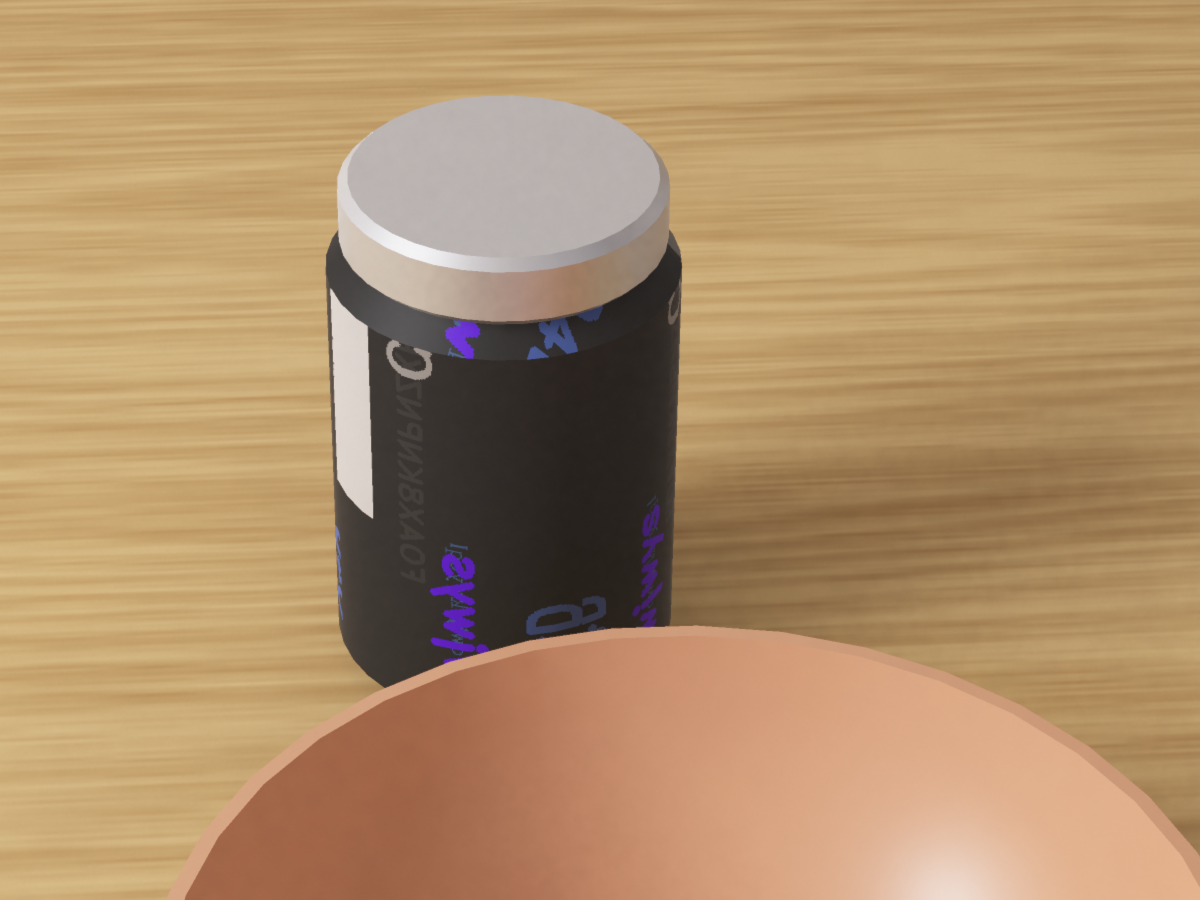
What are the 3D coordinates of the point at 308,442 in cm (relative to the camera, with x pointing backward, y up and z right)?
(-80.1, 0.2, -6.7)

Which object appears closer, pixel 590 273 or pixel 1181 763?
pixel 590 273

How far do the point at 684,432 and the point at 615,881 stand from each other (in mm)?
174

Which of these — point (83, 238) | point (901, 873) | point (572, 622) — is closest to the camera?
point (901, 873)

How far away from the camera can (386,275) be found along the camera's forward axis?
663 millimetres

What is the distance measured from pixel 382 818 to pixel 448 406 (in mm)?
82

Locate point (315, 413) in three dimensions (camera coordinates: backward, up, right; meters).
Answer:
(-0.810, 0.008, -0.066)

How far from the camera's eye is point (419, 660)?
0.709 m

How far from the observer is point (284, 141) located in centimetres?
91.1

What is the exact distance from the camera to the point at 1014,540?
77.4 cm

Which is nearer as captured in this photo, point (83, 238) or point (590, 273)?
point (590, 273)

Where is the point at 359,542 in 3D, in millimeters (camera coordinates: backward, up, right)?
(-705, -19, -49)

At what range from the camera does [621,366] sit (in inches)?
26.46

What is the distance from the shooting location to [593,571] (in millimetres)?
697

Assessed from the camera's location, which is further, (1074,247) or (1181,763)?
(1074,247)

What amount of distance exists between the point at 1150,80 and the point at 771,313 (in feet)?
0.521

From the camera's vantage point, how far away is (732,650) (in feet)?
2.147

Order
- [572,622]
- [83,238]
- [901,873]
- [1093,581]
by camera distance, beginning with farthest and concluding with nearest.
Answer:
[83,238], [1093,581], [572,622], [901,873]

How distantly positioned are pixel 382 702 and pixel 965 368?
23.9 cm

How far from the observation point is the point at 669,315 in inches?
26.80

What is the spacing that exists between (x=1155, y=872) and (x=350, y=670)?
0.641ft

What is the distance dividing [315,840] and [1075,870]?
137mm

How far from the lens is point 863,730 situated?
0.653 meters
